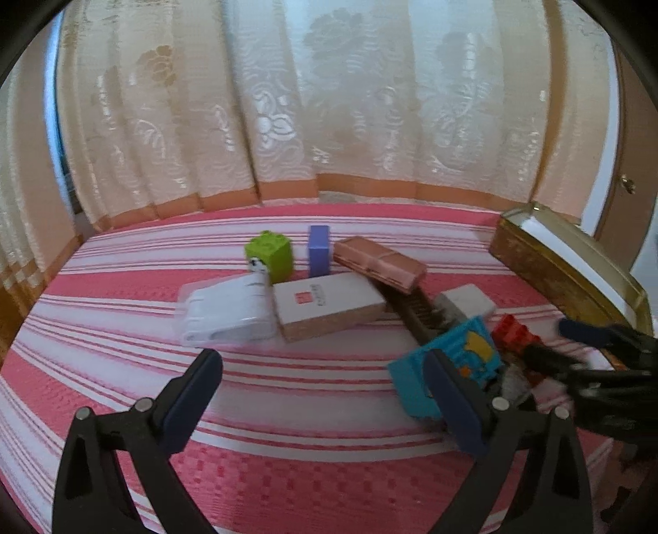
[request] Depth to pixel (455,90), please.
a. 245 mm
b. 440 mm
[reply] a
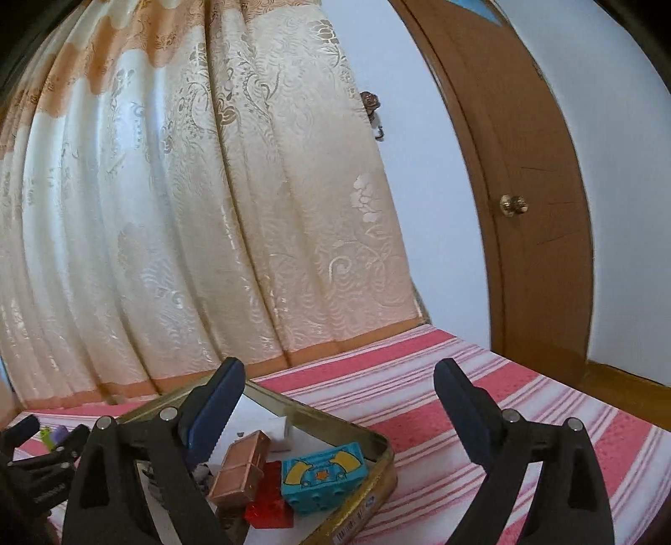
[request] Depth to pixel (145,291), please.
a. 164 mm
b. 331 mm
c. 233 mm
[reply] b
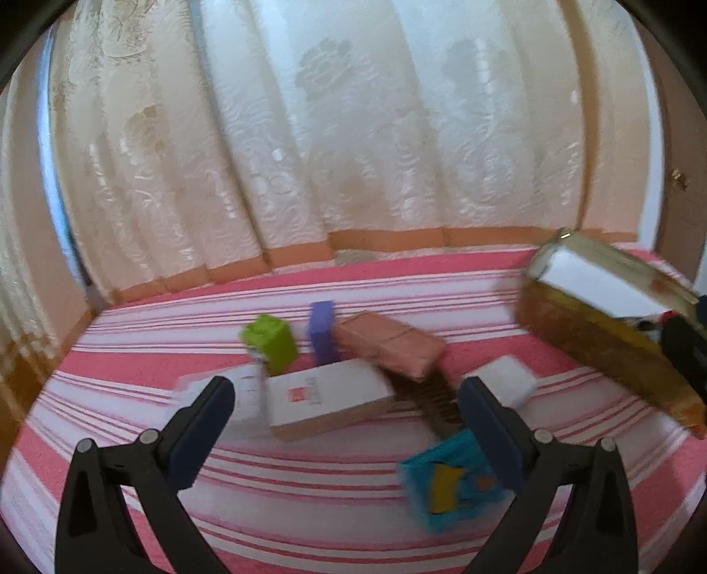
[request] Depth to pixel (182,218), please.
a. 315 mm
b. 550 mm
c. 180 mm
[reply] a
